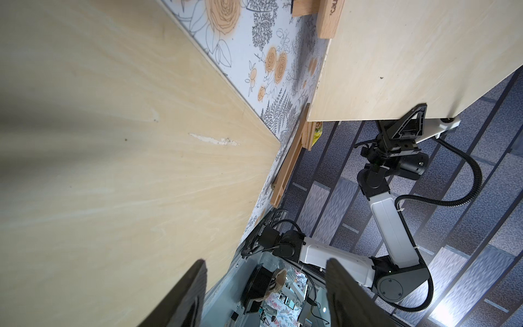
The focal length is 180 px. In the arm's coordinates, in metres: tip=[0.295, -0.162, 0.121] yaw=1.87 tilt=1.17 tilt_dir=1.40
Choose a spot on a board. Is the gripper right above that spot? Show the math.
Board: pixel (139, 151)
Going straight down, the gripper lands at: (138, 196)
Error right in the image ≈ 0.016 m
Error up in the image ≈ 0.025 m
Image right, in the arm's axes = (cos(yaw), sin(yaw)) = (cos(1.87), sin(1.87)) = (-0.295, 0.956)
Image up, in the arm's axes = (-sin(yaw), cos(yaw)) = (-0.956, -0.295)
Move = error right · image right + error up · image up = 0.016 · (-0.295, 0.956) + 0.025 · (-0.956, -0.295) = (-0.029, 0.008) m
New position = tip + move = (0.295, -0.162) + (-0.029, 0.008) = (0.266, -0.154) m
Length of the move = √((-0.029)² + 0.008²) = 0.030 m
Lined up (within 0.02 m)? 0.030 ≥ 0.02, so no
